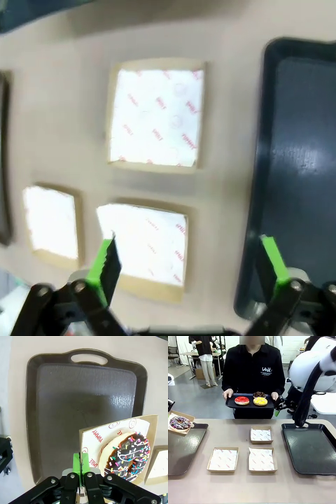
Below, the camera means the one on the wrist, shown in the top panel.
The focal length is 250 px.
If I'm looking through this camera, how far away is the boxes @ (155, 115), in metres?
0.350 m.
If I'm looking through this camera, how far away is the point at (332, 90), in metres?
0.263 m.
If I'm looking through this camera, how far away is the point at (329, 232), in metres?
0.284 m.
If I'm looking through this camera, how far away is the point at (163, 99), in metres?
0.344 m.
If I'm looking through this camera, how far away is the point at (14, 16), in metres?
0.258 m.
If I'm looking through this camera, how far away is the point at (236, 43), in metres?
0.301 m.
